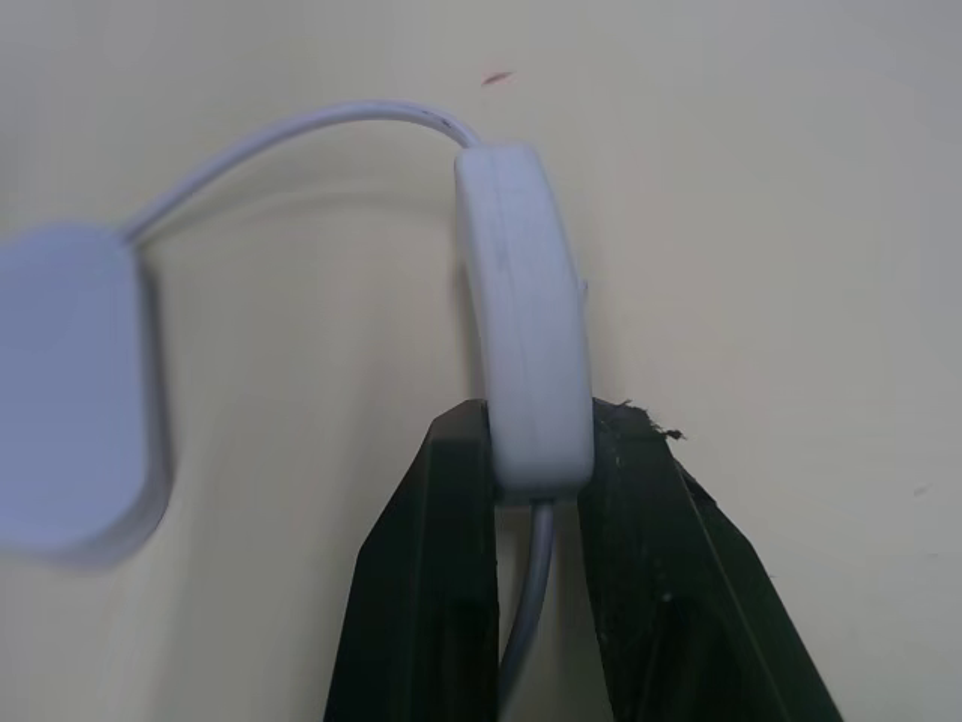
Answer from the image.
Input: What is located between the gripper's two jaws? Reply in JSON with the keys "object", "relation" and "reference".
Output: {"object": "narrow white plastic piece with a cord", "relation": "between", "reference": "dark gripper jaws"}
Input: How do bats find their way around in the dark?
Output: Many bats make high-pitched calls and listen for the echoes that bounce back.
Input: Longest side of the white switch seen at (522, 354) — how long?
Output: 5.2 cm end to end.
Input: Please work out how wide the white switch seen at (522, 354) is.
Output: I'd say 1.4 cm.
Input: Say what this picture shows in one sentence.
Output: A dark two-jawed gripper is holding a white plastic piece on a cord, with another pale plastic piece attached to the cord, over an off-white surface.
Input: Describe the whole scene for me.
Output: Two dark gripper jaws reach in from the bottom edge and close around a narrow white plastic piece with a cord at each end. One cord curves over to a rounded, pale plastic piece at the left edge. Everything is above a plain off-white surface with a small red mark on it.
